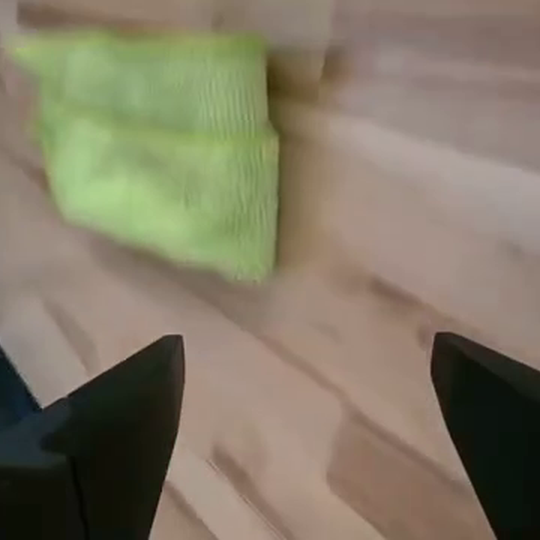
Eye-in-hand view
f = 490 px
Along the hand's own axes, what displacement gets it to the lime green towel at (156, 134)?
left by 5.2 cm, up by 4.0 cm, forward by 9.8 cm
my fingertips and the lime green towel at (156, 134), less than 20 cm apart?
yes
